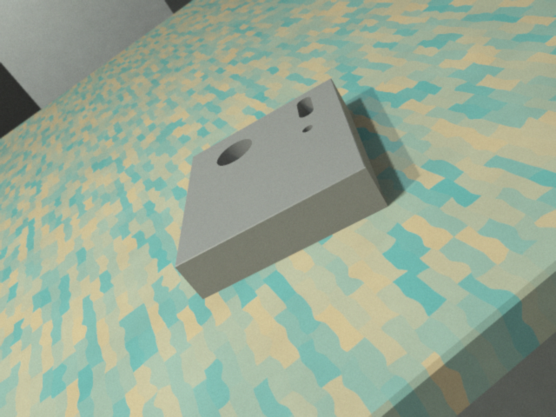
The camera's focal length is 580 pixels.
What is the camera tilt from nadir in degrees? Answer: 62
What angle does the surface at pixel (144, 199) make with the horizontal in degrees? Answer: 0
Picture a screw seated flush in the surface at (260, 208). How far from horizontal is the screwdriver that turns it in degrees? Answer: 90
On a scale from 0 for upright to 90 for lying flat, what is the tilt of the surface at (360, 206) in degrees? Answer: 0
